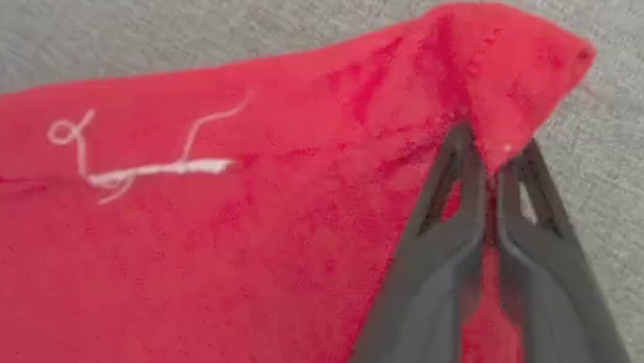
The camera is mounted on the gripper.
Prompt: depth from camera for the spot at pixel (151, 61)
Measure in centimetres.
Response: ~16.1 cm

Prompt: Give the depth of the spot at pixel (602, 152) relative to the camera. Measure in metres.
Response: ~0.139 m

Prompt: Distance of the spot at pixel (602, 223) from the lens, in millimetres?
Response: ~138 mm

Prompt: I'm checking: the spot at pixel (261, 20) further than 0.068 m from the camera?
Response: yes

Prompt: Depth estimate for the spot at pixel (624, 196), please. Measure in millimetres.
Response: ~137 mm

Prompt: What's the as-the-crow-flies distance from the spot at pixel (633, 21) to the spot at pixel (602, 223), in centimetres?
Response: ~5.1 cm

